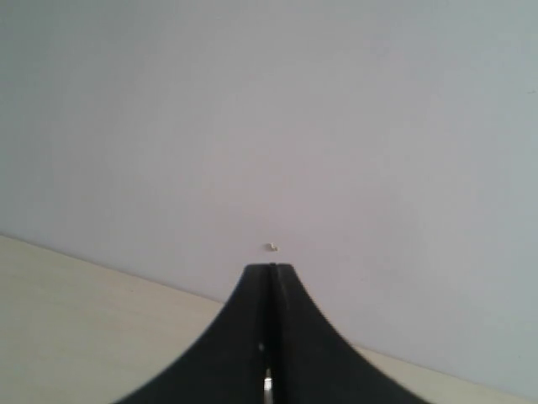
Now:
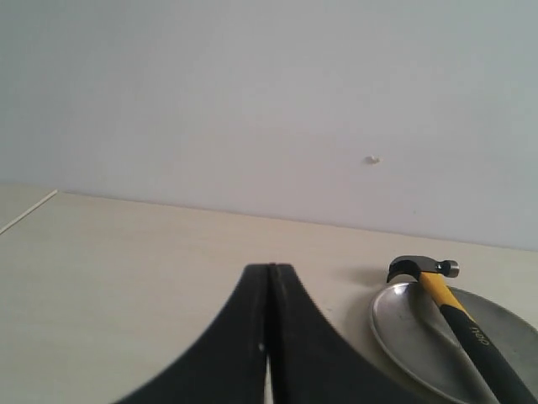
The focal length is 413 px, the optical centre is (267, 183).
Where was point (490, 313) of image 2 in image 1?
out of view
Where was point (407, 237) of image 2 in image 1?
hidden
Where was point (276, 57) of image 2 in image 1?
[204, 136]
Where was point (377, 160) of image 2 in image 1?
[276, 248]
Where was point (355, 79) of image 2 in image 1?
[270, 173]
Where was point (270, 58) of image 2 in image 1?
[198, 135]
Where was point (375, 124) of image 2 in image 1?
[280, 217]
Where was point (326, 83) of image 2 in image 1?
[244, 170]
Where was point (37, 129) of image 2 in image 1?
out of view
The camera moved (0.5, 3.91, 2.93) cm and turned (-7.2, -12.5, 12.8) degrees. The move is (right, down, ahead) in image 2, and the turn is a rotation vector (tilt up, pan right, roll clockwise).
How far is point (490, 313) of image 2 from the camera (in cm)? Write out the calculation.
Same point in image 1: out of view, so can't triangulate
Depth by eye ≈ 50.2 cm
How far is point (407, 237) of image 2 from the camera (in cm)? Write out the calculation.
Same point in image 1: hidden, so can't triangulate
Depth by eye ≈ 69.6 cm
